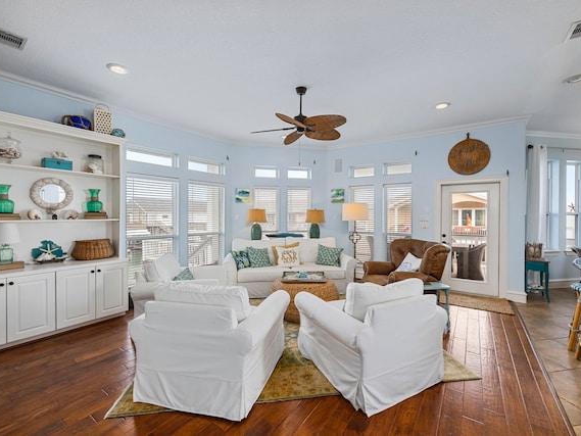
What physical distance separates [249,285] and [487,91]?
4.20m

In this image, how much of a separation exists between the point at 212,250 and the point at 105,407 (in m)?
3.79

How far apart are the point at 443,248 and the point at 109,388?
12.1ft

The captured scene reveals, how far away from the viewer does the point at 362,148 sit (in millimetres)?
6079

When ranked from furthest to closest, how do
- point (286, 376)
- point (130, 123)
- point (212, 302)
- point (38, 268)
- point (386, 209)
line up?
point (386, 209) → point (130, 123) → point (38, 268) → point (286, 376) → point (212, 302)

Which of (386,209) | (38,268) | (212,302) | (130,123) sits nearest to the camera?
(212,302)

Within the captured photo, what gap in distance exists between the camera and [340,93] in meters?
3.69

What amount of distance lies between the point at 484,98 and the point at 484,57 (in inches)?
46.8

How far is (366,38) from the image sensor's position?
2.52 m

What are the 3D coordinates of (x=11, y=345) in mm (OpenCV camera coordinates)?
(-2878, 1319, 3114)

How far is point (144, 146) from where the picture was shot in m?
4.70

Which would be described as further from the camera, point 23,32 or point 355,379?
point 23,32

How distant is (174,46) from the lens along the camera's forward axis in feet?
8.95

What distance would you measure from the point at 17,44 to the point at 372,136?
5.02 meters

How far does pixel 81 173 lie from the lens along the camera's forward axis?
3719mm

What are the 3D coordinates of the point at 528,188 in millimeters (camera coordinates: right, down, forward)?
(4297, -535, 5212)

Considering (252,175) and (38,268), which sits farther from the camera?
(252,175)

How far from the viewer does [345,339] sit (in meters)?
1.98

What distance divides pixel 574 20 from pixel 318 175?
4568 millimetres

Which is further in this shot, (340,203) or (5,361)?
(340,203)

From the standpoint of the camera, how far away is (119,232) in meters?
4.11

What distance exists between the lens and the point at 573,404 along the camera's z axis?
2089 millimetres

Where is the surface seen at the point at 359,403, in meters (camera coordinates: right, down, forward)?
(0.48, 1.27, 2.01)
